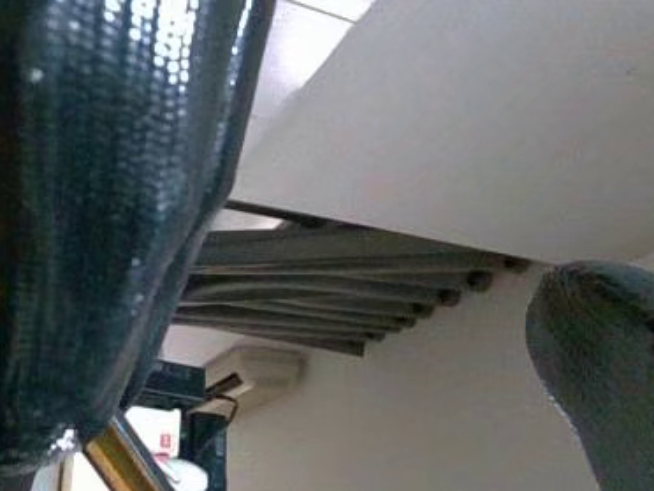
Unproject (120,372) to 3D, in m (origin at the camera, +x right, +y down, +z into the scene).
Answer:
(-0.018, 0.011, 0.061)

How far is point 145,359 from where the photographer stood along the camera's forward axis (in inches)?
2.65

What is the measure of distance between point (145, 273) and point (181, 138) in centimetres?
1.2

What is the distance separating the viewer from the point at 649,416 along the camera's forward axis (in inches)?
3.03

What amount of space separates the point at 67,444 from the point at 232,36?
0.039 meters

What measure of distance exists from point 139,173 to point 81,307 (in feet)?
0.041

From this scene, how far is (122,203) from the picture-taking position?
0.170 ft

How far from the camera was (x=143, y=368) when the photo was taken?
0.070 m

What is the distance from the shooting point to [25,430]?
5.6 centimetres

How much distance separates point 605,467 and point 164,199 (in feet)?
0.212

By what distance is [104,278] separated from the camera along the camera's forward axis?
0.055 meters

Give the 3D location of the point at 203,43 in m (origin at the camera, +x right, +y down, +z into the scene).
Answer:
(-0.009, -0.015, 0.049)

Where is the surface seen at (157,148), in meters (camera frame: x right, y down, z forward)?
(-0.013, -0.007, 0.051)

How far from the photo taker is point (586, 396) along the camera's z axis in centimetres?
9.0

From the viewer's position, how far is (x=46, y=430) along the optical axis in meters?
0.058

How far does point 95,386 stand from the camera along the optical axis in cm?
6.0
